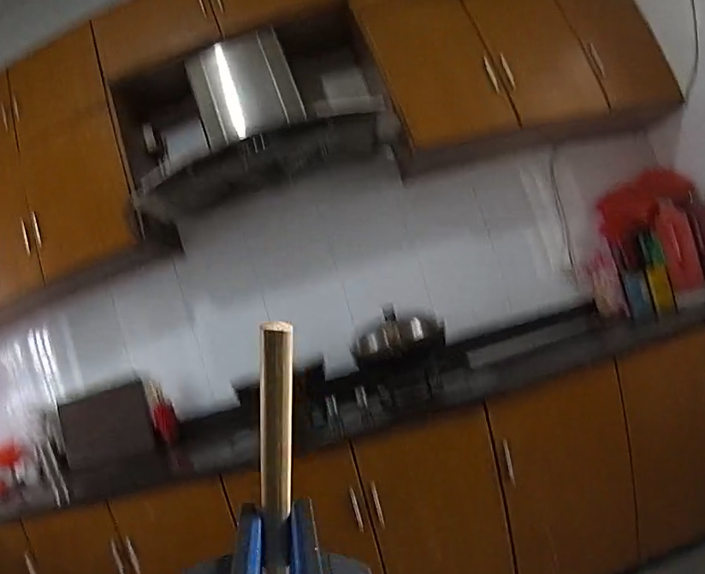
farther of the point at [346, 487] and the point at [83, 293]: point at [83, 293]
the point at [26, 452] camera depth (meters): 1.89
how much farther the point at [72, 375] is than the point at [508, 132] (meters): 0.31
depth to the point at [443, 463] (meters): 1.37
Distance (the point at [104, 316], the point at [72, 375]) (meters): 0.30
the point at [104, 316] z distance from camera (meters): 2.01
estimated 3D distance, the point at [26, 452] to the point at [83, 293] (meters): 0.75
